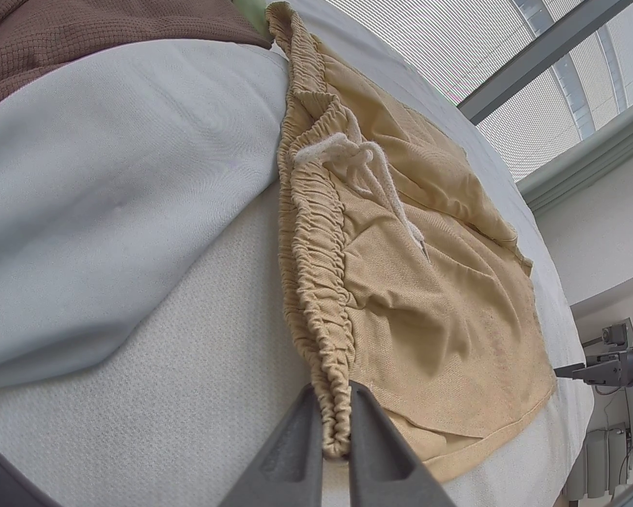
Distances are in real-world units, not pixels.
Please determine how far apart the spot at pixel (x=431, y=219) and the spot at pixel (x=188, y=452) are. Answer: Just about 22.0 cm.
What distance separates the spot at pixel (x=291, y=135) from the camera? Answer: Approximately 13.7 cm.
What's the spatial distance between the spot at pixel (x=488, y=140) and the spot at pixel (x=291, y=135)? Answer: approx 164.5 cm
Tell me how much more distant the spot at pixel (x=488, y=140) is than the spot at pixel (x=431, y=219). Answer: Approximately 103.6 cm.
Which has the lower depth value, the spot at pixel (x=348, y=175) or the spot at pixel (x=467, y=355)? Answer: The nearer one is the spot at pixel (x=348, y=175).
What is the depth value of the spot at pixel (x=501, y=206)? Answer: Maybe 48.4 cm.
